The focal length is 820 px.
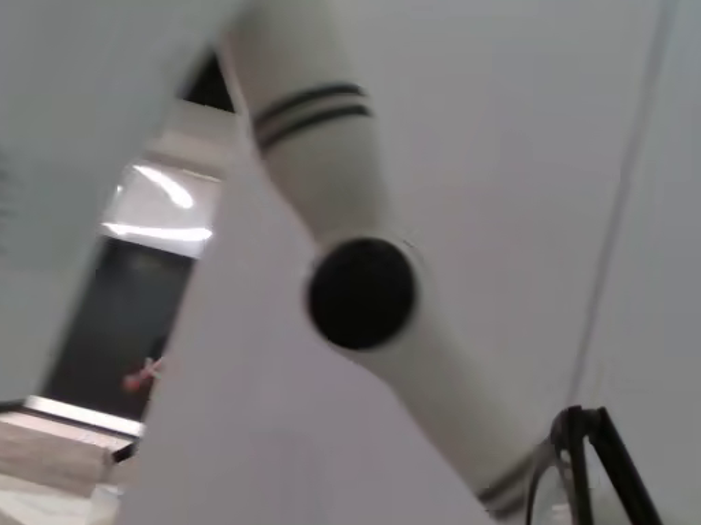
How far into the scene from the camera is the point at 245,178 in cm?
74.5

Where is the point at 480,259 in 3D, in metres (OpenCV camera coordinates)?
(0.111, -0.003, 0.703)

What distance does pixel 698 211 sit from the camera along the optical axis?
70.5 centimetres

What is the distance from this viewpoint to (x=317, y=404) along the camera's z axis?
681 mm

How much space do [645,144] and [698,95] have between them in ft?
0.223

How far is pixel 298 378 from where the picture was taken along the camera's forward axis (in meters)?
0.686

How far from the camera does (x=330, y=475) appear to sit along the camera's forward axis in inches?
26.42

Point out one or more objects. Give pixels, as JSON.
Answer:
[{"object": "white arm link", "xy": [429, 378]}]

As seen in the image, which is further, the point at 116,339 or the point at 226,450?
the point at 116,339

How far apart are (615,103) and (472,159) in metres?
0.140

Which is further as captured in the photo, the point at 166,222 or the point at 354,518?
the point at 166,222

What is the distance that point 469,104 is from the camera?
752mm

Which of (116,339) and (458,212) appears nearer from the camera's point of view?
(458,212)

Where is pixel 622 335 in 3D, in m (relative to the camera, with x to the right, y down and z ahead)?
(0.222, 0.060, 0.677)

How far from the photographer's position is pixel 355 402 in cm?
67.8

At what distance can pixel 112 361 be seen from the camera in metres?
2.551

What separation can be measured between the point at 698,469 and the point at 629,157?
0.268m

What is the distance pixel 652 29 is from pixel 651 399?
34.4 cm
